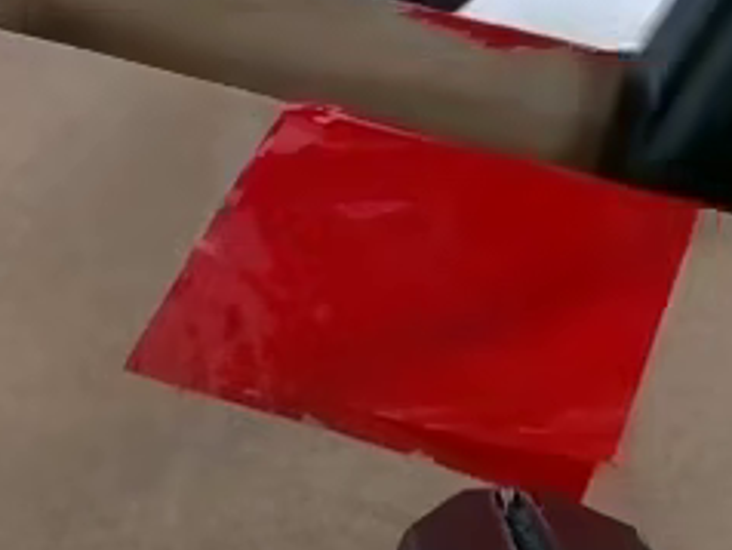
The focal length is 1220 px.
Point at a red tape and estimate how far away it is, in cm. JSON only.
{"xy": [410, 293], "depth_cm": 12.3}
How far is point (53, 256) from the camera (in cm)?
12.6
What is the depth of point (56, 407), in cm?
11.4
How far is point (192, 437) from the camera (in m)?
0.112
